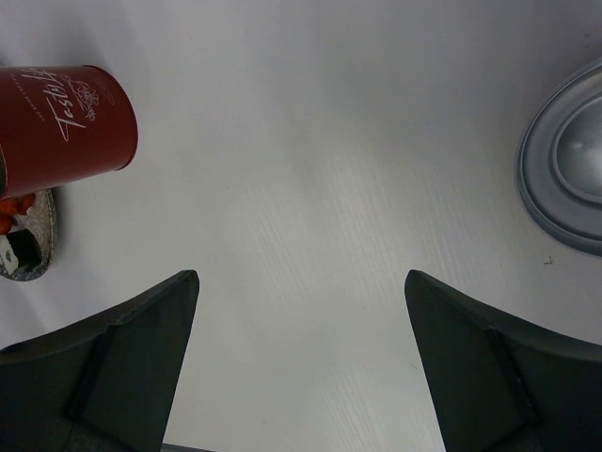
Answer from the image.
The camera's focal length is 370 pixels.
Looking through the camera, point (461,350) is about 0.097 meters away.
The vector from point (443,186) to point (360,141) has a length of 0.054 meters.
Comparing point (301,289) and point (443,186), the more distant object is point (301,289).
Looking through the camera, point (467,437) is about 0.094 meters away.
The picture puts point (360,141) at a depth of 0.218 meters.
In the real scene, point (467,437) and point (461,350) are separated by 0.022 meters, point to point.
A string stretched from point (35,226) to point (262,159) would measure 0.313 meters.
